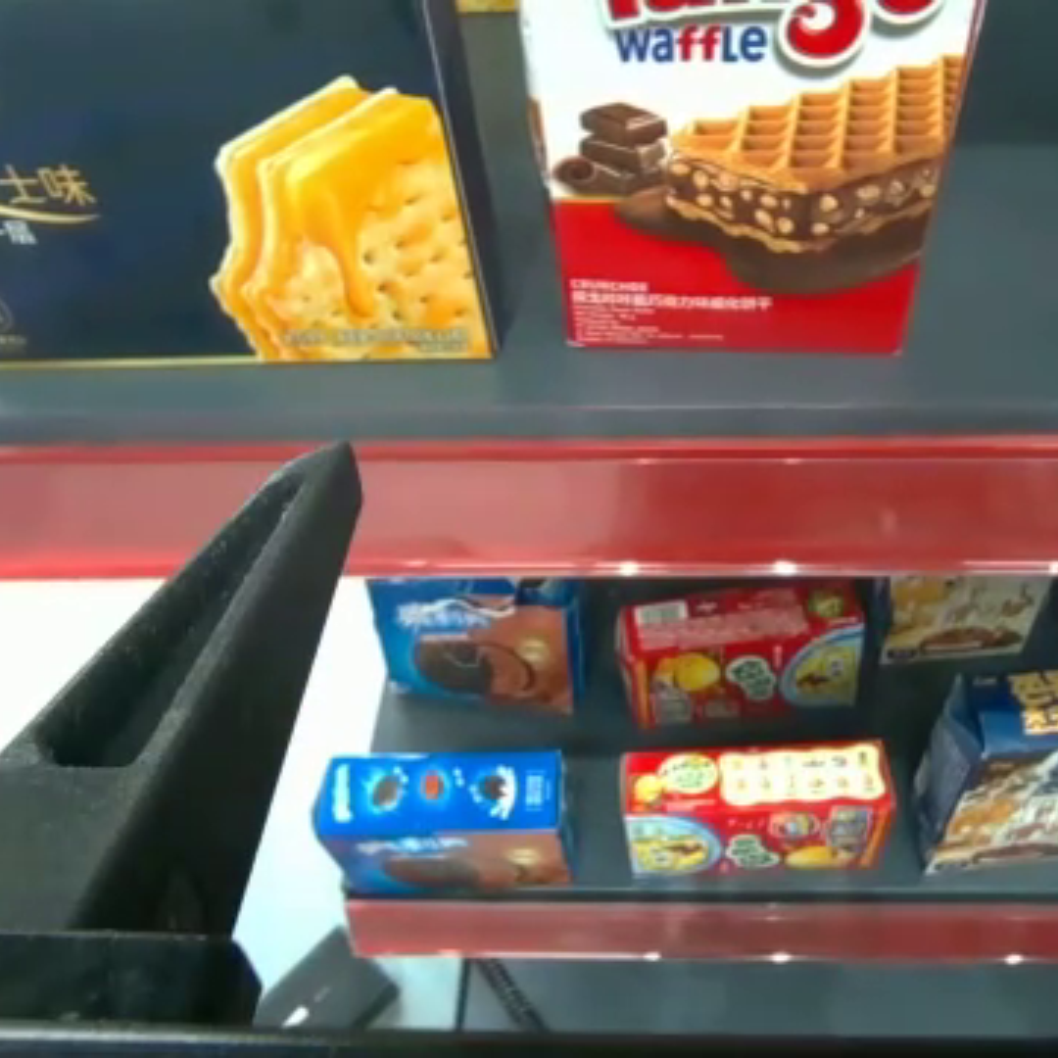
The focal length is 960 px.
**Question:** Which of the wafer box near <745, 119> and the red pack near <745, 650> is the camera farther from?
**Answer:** red pack

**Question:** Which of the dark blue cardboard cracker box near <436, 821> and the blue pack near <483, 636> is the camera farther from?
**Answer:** blue pack

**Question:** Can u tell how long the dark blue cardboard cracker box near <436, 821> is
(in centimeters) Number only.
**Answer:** 12.5

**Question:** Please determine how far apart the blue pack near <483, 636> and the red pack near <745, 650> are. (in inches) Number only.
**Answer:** 6.0

